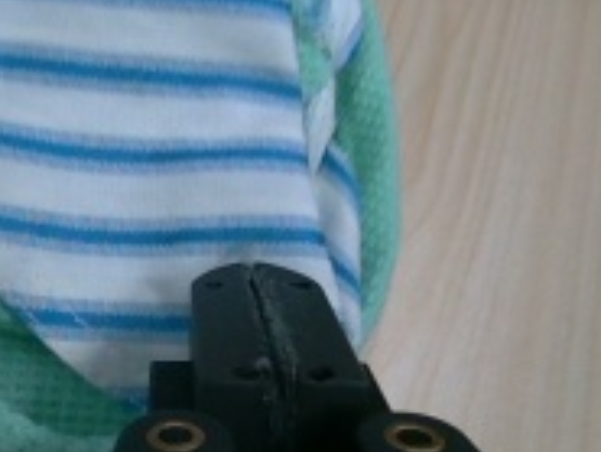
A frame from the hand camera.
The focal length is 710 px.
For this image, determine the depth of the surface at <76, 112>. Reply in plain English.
Close to 110 millimetres.
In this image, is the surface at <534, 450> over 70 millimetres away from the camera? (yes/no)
yes
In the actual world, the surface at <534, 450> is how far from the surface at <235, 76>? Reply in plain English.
Around 97 millimetres, point to point.
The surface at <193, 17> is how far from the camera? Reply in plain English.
Looks like 119 millimetres.
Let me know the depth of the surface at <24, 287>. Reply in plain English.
Around 93 millimetres.
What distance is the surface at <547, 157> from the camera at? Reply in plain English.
Maybe 192 millimetres.
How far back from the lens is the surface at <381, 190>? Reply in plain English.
148 millimetres, roughly.
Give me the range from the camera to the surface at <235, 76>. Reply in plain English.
Around 118 millimetres.
